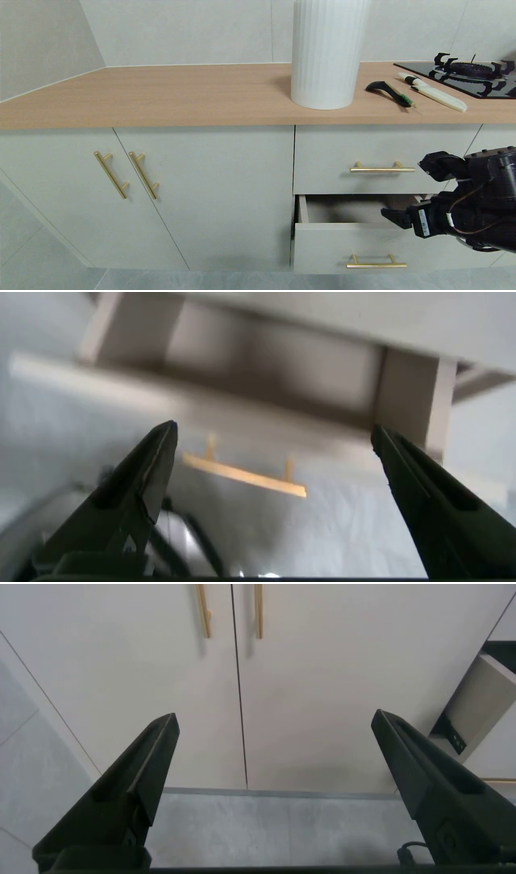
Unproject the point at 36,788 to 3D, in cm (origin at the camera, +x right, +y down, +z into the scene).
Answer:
(-43.5, 11.2, 51.1)

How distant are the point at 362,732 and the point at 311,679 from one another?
177mm

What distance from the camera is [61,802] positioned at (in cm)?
56.6

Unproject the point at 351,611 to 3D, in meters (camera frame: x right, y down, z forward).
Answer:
(0.131, -0.170, 0.374)

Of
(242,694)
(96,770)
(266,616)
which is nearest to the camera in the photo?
(266,616)

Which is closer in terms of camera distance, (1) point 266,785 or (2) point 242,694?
(2) point 242,694

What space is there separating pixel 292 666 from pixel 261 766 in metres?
0.263

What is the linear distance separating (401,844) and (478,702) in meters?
0.422

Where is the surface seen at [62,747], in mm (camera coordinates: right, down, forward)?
(-423, 36, 564)

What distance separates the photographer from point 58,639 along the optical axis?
40.5cm

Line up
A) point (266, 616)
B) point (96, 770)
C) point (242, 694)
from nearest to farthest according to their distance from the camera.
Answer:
1. point (266, 616)
2. point (242, 694)
3. point (96, 770)

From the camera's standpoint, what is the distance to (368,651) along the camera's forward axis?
0.416 meters

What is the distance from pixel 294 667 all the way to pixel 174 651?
0.194 metres

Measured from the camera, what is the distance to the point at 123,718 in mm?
510

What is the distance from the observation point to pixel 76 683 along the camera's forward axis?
459 mm

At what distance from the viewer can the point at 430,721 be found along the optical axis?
52.2 cm

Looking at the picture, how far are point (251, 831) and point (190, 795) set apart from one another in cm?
20.9

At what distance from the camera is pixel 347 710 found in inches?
19.71

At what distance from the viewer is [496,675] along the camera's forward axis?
398 millimetres

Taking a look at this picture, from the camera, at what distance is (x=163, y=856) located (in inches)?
26.39

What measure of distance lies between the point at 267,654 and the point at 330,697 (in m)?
0.144

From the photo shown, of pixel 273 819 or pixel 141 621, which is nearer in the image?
pixel 141 621

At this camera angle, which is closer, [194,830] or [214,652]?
[214,652]
